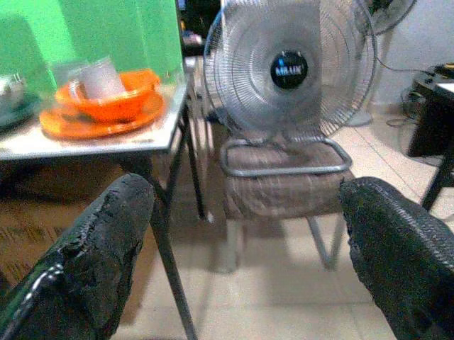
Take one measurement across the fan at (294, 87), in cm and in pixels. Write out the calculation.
True size ≈ 41.3 cm
Edges: (207, 87), (369, 87)
Size in the image = 369 - 207 = 162 px
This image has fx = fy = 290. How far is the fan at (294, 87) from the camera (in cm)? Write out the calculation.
Depth = focal length × true size / size in the image = 290 × 41.3 / 162 = 73.9 cm
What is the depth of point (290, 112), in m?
0.77
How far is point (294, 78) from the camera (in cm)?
70.0
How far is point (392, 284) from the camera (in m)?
0.07
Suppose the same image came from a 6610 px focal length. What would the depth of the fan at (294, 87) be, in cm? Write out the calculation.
Depth = focal length × true size / size in the image = 6610 × 41.3 / 162 = 1685.1 cm
